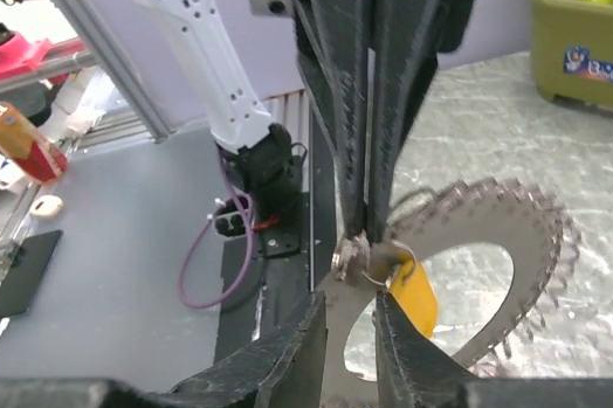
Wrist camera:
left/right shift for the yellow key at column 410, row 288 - 2cm to the right
